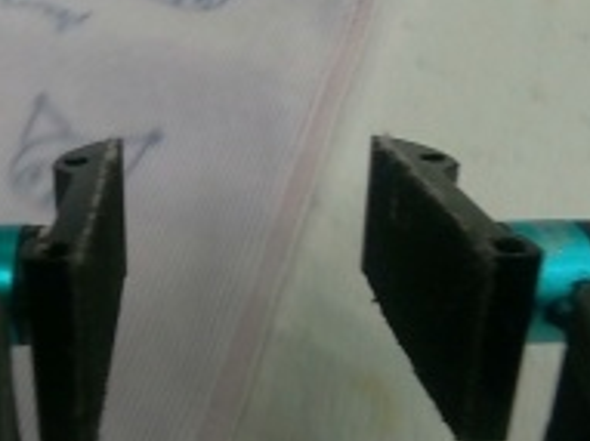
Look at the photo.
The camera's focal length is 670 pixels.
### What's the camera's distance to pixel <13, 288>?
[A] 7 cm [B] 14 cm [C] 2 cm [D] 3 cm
A

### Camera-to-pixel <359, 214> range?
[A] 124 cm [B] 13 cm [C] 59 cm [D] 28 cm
B

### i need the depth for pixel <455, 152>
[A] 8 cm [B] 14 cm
B

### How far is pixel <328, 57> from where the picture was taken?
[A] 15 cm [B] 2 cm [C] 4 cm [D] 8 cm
A

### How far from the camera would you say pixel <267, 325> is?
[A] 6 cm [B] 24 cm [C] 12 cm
C

